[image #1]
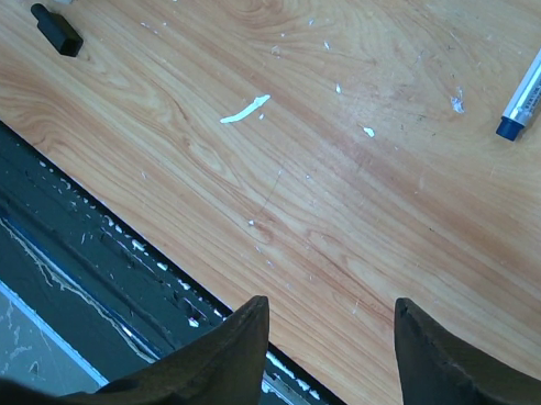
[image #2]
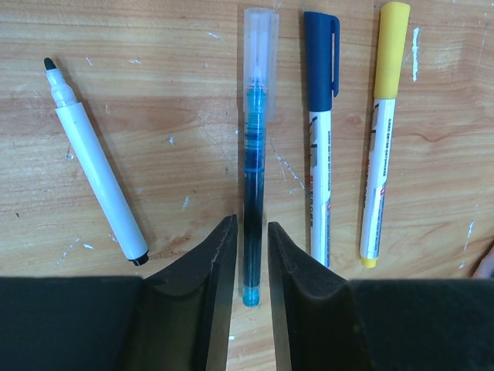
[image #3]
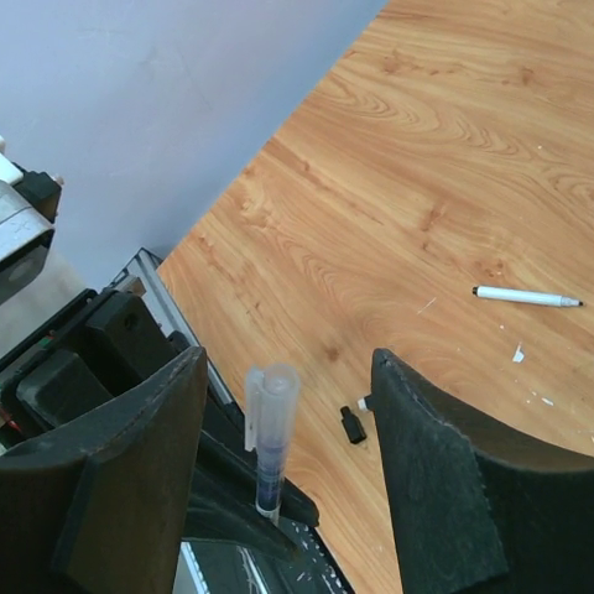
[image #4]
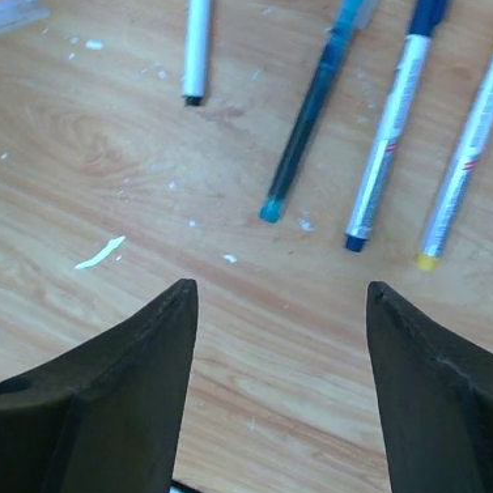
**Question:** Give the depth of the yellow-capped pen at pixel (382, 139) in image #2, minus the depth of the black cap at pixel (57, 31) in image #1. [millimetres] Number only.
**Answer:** -99

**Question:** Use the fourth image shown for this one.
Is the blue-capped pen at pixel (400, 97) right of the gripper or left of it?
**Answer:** right

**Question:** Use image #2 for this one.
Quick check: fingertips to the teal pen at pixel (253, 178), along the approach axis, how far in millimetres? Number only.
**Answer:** 11

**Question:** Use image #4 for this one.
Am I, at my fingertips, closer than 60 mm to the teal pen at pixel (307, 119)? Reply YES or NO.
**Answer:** NO

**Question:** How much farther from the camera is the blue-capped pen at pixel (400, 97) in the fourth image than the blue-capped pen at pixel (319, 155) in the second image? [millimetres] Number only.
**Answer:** 77

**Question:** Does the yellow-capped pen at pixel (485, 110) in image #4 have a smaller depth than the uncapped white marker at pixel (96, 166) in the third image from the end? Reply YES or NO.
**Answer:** NO

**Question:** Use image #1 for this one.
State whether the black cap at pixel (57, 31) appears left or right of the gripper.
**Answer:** left

